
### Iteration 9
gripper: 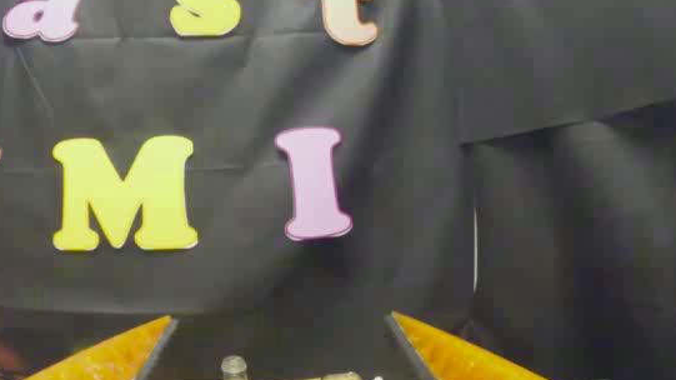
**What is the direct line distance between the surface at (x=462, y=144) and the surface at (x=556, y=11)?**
Approx. 20.5 inches

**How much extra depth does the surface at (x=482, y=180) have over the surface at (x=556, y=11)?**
Approx. 11.8 inches

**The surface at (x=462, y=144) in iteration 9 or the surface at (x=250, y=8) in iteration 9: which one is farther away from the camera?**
The surface at (x=462, y=144) in iteration 9


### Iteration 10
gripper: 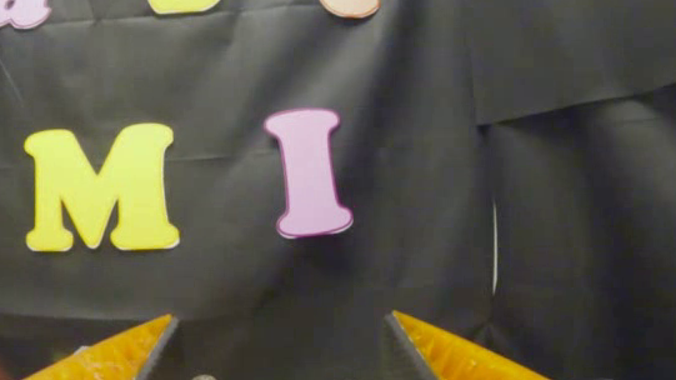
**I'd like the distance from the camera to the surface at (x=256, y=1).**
Approx. 34.3 inches

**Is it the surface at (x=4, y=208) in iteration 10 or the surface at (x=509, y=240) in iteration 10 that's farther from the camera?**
The surface at (x=509, y=240) in iteration 10


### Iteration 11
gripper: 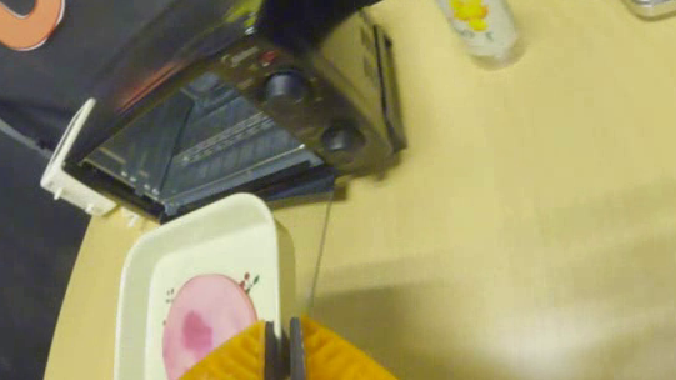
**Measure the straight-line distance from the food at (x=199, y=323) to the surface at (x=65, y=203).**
Approx. 39.2 inches

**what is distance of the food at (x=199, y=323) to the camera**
Approx. 7.0 inches

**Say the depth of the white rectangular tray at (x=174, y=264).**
Approx. 8.5 inches


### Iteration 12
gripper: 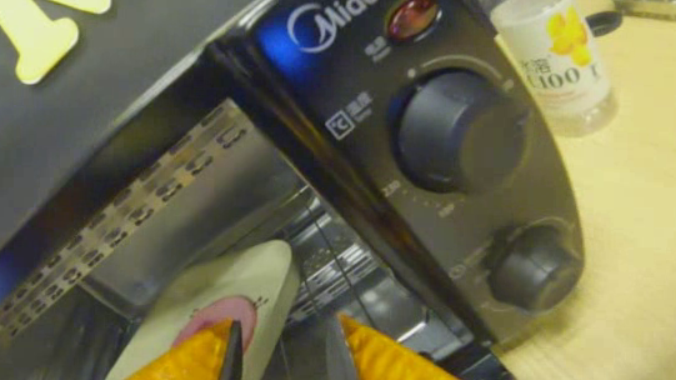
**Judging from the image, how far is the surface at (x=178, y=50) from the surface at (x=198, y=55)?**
Approx. 17.3 inches

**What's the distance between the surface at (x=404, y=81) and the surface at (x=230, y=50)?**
Approx. 1.7 inches

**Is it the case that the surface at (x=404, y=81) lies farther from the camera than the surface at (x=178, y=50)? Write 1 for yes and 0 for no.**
0

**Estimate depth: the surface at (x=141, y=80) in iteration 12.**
Approx. 18.0 inches


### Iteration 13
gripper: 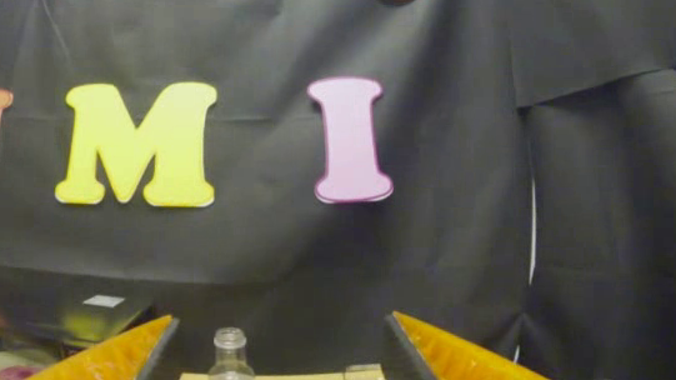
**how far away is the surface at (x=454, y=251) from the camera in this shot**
Approx. 35.3 inches

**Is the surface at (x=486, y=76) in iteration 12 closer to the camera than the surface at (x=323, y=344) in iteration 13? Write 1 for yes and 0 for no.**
1

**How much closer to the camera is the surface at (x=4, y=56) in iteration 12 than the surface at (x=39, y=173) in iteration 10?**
12.4 inches

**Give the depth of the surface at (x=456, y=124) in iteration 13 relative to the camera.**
Approx. 36.7 inches

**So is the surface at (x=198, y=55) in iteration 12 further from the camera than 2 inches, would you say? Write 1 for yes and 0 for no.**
1

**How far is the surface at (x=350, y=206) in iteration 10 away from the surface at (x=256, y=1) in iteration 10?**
Approx. 23.8 inches

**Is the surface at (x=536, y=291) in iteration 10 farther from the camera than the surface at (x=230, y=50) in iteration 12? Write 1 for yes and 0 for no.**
1

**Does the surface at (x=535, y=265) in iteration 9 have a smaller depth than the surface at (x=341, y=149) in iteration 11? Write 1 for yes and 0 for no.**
0

